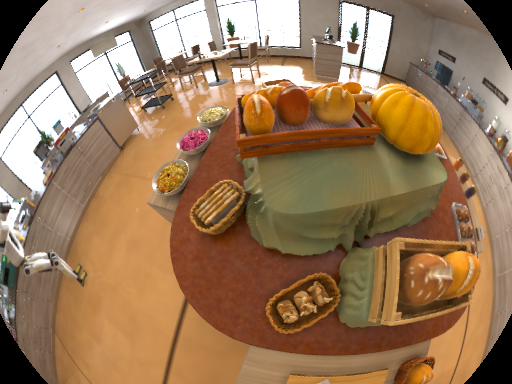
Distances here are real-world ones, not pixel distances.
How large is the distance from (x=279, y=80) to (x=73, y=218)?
128.06 inches

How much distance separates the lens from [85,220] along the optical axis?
1.710 metres

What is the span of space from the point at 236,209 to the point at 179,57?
4495mm

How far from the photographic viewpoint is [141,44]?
3.965 meters

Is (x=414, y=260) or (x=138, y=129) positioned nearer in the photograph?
(x=414, y=260)

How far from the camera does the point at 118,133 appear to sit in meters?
2.262

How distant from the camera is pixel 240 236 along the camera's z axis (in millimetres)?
580

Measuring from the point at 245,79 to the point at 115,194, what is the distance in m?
3.511

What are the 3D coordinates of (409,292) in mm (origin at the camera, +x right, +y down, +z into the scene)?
(314, 205, 203)

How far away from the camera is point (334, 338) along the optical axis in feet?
1.152

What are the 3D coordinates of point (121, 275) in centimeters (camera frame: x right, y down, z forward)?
(-143.9, 89.4, 127.1)

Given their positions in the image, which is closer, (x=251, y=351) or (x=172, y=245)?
(x=251, y=351)

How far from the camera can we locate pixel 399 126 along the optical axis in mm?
391

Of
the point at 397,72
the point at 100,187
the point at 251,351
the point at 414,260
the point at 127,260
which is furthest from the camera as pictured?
the point at 397,72

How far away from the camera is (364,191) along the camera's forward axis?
41.2 cm

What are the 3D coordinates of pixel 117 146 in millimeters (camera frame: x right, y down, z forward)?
(-2615, -859, 2398)

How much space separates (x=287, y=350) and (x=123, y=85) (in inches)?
261.22

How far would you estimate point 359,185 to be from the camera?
0.424 m

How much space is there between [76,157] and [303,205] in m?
3.031

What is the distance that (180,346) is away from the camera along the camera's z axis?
35.92 inches

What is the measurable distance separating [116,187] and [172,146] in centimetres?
109.2

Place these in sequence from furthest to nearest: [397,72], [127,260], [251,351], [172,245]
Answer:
[397,72]
[127,260]
[172,245]
[251,351]

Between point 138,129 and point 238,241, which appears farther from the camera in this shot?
point 138,129
